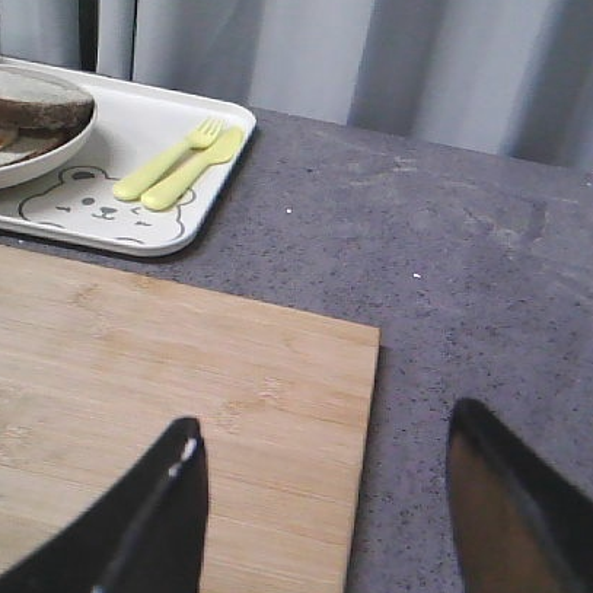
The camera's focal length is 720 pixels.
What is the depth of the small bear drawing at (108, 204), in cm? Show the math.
True size ≈ 10.2 cm
Edge pixels: (46, 190), (179, 220)
Size in pixels = √((179 - 46)² + (220 - 190)²) = 136 px
Depth = focal length × true size / size in pixels = 720 × 10.2 / 136 = 54.0 cm
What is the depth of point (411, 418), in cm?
39.8
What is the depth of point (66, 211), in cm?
51.0
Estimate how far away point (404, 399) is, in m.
0.41
